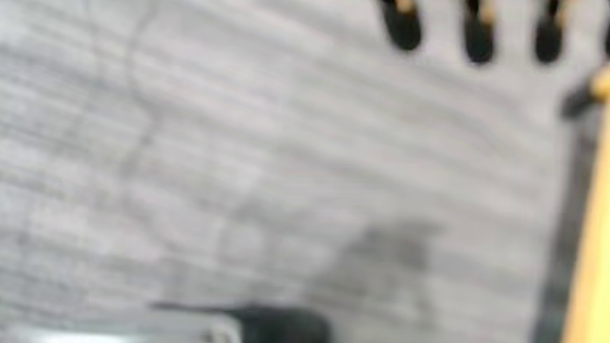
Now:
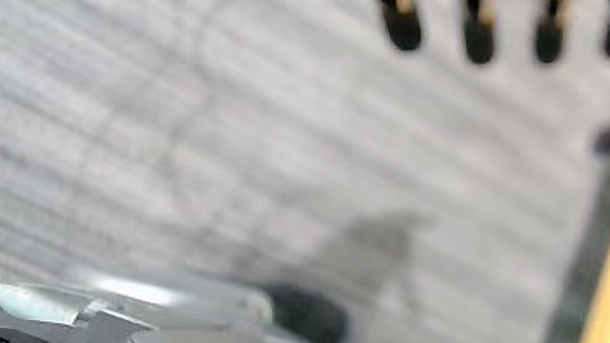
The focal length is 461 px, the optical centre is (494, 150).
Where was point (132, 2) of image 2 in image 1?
[42, 35]
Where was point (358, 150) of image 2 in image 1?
[314, 154]
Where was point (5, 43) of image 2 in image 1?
out of view
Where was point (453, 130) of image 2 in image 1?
[411, 118]
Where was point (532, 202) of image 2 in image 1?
[505, 179]
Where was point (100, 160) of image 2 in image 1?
[36, 206]
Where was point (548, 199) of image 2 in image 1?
[520, 173]
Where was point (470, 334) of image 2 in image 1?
[459, 321]
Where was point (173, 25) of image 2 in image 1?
[91, 52]
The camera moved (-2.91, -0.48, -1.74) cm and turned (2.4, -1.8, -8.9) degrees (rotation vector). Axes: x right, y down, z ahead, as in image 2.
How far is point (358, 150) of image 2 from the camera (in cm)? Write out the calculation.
Match in image 1: (314, 154)
Lens distortion: small
Corrected for the turn = (314, 154) rotated by (-2.4, 1.8, 8.9) degrees = (330, 147)
Disparity in x = 330 - 358 = -28 px
Pixels from centre = 330 - 494 = -164 px
Depth = (focal length × move right - pixels from centre × move ahead) / disparity = (461 × (-2.91) - (-164) × (-1.74)) / (-28) = (-1341.51 - 285.36) / (-28) = -1626.87 / (-28) = 58.1 cm
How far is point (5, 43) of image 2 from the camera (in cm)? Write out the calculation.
Match in image 1: out of view, so can't triangulate
Depth by eye ≈ 45.7 cm
